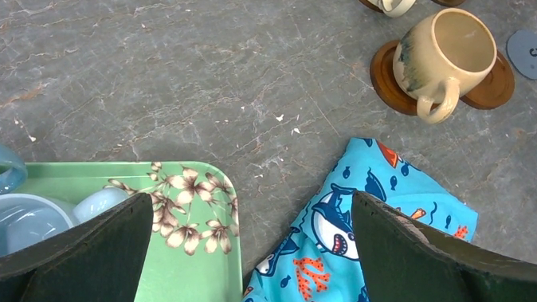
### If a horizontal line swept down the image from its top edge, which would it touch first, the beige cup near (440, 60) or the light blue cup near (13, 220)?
the beige cup

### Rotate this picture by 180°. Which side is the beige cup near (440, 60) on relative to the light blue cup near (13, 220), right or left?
left

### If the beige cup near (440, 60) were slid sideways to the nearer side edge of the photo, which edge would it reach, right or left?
right

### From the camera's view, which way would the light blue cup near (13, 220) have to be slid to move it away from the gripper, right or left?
left

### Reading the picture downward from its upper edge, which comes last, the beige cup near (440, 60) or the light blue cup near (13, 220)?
the light blue cup

